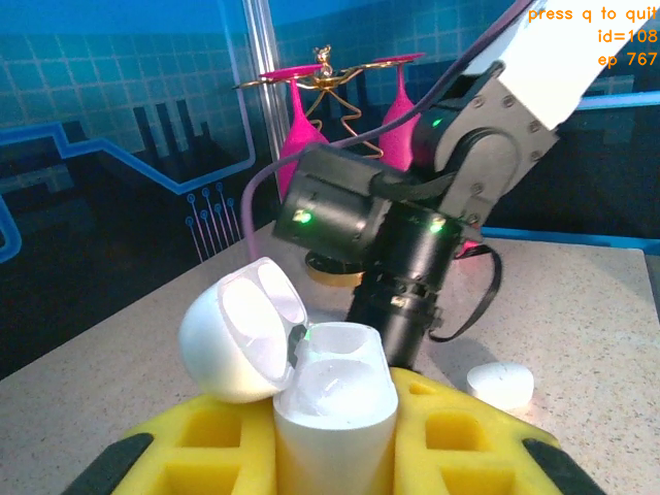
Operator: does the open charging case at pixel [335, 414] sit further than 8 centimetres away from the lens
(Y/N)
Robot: N
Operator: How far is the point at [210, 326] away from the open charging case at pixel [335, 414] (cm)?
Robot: 2.3 centimetres
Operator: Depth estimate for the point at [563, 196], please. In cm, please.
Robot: 67.3 centimetres
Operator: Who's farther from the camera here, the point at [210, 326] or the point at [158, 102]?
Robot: The point at [158, 102]
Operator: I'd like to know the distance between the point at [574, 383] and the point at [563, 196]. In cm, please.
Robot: 40.0 centimetres
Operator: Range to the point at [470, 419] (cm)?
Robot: 6.8 centimetres
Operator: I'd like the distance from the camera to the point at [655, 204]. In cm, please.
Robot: 61.0 centimetres
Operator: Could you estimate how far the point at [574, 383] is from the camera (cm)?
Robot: 37.8 centimetres
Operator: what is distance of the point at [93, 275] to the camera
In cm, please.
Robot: 60.7 centimetres
